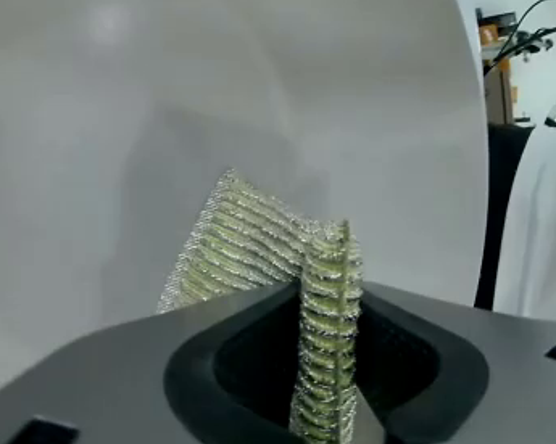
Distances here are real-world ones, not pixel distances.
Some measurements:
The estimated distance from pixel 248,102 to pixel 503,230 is 25.0 cm.
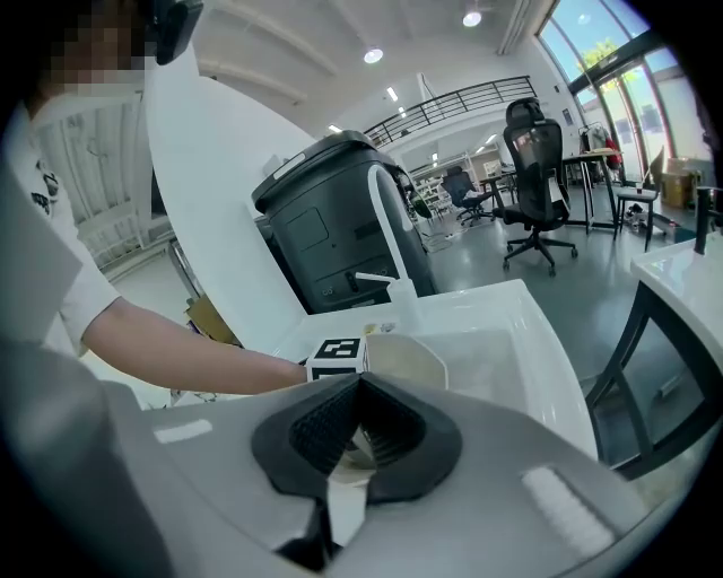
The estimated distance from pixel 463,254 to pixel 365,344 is 201.4 cm.
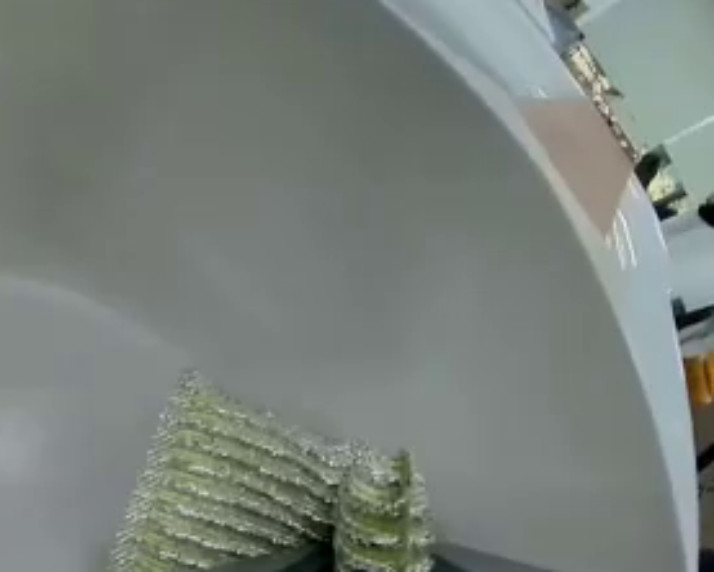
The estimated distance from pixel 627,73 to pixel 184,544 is 480.1 cm.
